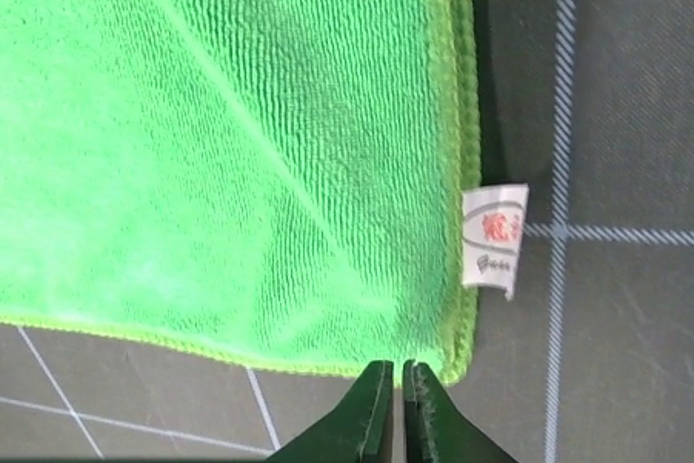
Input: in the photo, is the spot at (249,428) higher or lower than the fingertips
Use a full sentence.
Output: The spot at (249,428) is lower in the photo.
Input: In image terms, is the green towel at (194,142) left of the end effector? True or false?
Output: true
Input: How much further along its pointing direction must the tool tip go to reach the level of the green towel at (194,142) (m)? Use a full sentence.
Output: To be level with the green towel at (194,142), the gripper must still advance 0.042 metres.
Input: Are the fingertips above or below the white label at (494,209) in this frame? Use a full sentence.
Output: In the frame, the fingertips are below the white label at (494,209).
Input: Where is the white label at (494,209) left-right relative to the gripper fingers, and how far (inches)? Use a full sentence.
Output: The off-center distance of the white label at (494,209) from the gripper centerline is 0.9 inches right.
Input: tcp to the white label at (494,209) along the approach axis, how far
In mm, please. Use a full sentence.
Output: The fingertips would draw even with the white label at (494,209) after a forward move of 25 millimetres.
